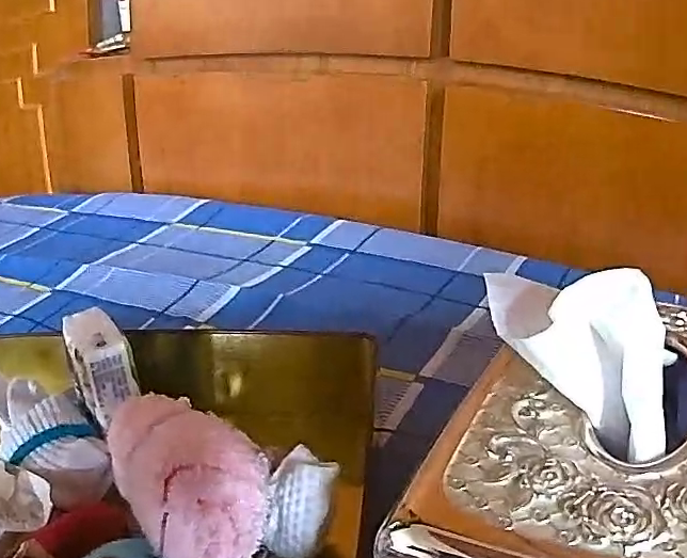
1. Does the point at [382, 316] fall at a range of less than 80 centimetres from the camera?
yes
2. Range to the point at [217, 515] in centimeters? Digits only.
18.3
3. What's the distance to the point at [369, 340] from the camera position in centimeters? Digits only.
32.7
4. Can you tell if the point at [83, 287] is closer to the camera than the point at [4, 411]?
no
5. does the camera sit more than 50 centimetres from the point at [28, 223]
yes
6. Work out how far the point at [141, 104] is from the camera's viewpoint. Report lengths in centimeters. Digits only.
74.5
